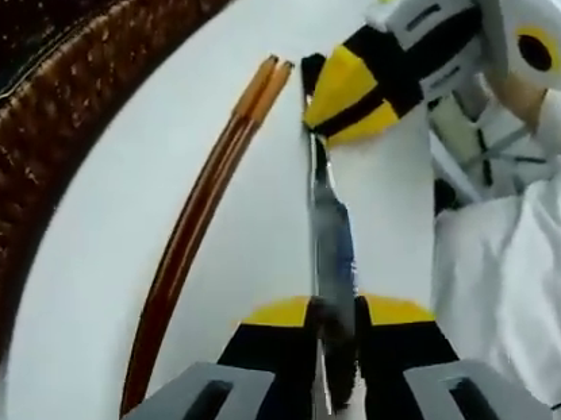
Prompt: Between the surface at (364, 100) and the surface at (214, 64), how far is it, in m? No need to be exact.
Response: About 0.09 m.

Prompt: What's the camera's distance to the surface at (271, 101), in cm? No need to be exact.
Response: About 15 cm.

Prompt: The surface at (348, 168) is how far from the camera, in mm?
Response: About 169 mm.

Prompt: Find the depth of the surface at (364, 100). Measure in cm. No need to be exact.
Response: About 15 cm.

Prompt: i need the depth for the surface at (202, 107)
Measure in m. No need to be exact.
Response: About 0.14 m.

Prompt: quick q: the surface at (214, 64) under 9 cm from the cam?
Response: No.

